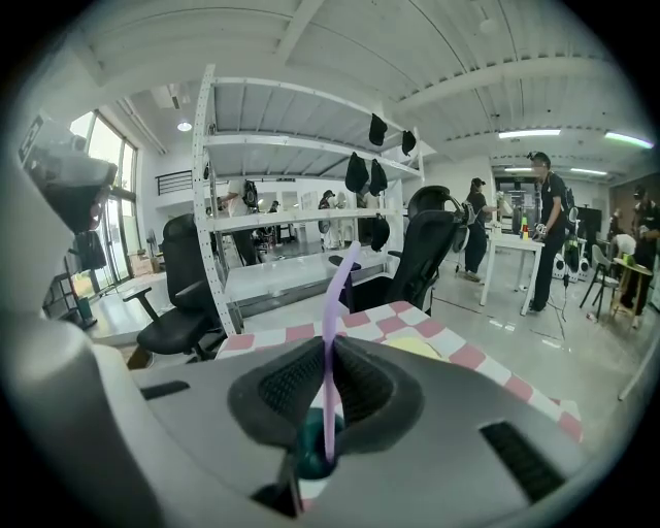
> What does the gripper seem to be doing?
holding a purple straw
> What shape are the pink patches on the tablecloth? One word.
square
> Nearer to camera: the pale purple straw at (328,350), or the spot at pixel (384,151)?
pale purple straw at (328,350)
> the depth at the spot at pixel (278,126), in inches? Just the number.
41.2
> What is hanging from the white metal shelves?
black caps
